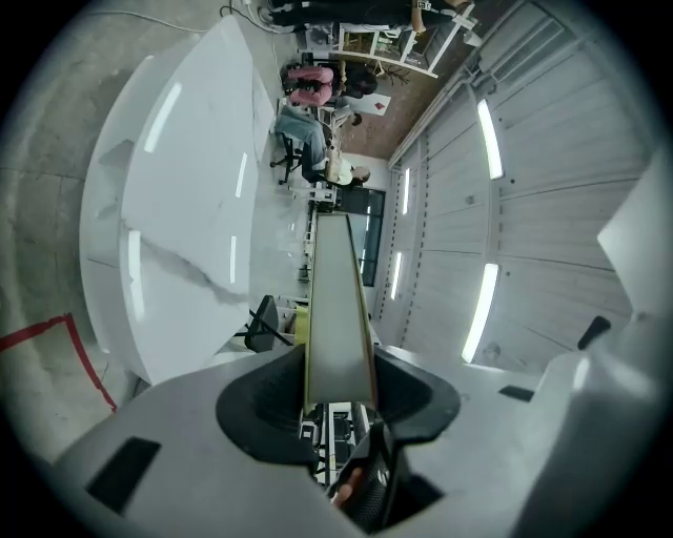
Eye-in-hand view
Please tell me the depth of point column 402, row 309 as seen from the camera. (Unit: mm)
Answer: Approx. 3818 mm
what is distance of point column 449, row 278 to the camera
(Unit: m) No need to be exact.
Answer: Approx. 2.52 m
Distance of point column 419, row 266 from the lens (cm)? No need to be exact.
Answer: Approx. 362 cm
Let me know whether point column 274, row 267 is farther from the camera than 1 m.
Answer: Yes
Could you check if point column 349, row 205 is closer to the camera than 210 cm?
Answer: No
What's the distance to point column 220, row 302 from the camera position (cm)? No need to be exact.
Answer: Approx. 47 cm
